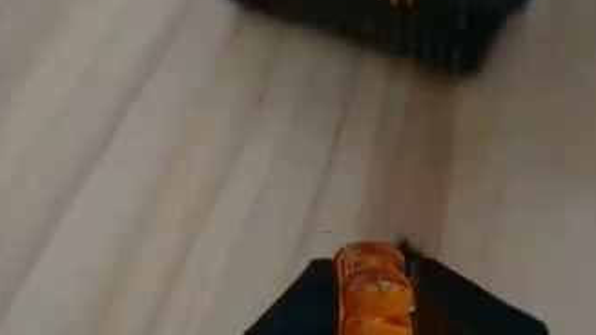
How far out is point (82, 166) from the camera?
0.250 meters

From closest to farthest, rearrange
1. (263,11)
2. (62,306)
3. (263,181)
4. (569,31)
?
(62,306) → (263,181) → (569,31) → (263,11)

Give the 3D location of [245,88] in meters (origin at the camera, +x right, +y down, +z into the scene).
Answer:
(-0.023, -0.035, 0.266)

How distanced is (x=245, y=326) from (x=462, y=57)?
0.142 m

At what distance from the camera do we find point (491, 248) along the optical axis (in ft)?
0.685

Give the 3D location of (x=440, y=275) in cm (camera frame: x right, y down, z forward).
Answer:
(2.3, 1.7, 9.3)

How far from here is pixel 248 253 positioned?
8.60 inches

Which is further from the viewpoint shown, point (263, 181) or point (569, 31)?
point (569, 31)

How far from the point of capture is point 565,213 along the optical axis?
0.213 meters

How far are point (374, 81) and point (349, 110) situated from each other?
0.020 meters

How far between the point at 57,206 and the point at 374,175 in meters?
0.126

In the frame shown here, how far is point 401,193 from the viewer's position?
0.226m

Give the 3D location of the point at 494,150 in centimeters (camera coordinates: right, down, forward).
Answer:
(7.9, -0.7, 23.3)

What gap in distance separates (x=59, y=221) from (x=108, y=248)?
2.5 centimetres

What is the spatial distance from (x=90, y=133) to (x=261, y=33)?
0.299ft

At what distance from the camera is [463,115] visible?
0.245m

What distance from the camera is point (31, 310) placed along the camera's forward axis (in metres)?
0.215

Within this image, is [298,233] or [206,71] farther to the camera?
[206,71]

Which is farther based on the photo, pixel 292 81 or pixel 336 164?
pixel 292 81

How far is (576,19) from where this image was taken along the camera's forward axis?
0.888 feet

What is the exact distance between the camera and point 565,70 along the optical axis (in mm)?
253

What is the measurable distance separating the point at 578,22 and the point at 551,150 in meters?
0.078

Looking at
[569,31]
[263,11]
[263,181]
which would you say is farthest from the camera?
[263,11]
